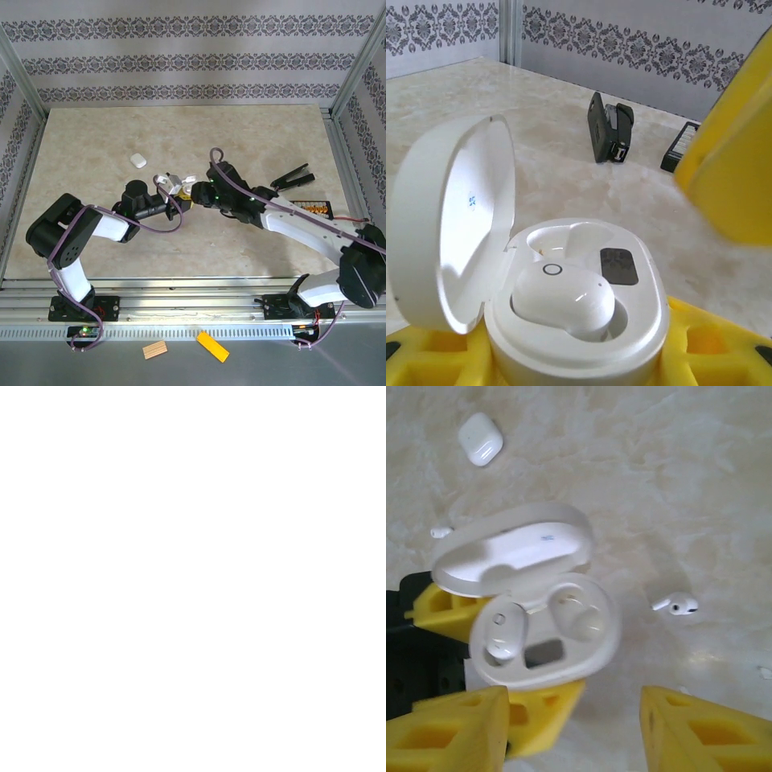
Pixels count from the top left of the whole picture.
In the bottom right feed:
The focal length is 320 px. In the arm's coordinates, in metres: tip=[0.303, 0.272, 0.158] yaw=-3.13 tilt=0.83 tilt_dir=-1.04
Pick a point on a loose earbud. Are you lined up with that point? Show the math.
Loose earbud: pixel (675, 604)
Where the gripper would land if lowered vertically: (674, 677)
Gap right in the picture ≈ 0.009 m
Gap up in the picture ≈ 0.049 m
Picture right, in the arm's axes = (cos(yaw), sin(yaw)) = (cos(-3.13), sin(-3.13)) = (-1.000, -0.012)
Picture up, in the arm's axes = (-sin(yaw), cos(yaw)) = (0.012, -1.000)
Move = gap right × picture right + gap up × picture up = 0.009 × (-1.000, -0.012) + 0.049 × (0.012, -1.000) = (-0.008, -0.049) m
Goal = tip + move = (0.303, 0.272) + (-0.008, -0.049) = (0.295, 0.223) m
Distance to move = √((-0.008)² + (-0.049)²) = 0.050 m
Lined up (within 0.02 m)? 0.050 ≥ 0.02, so no
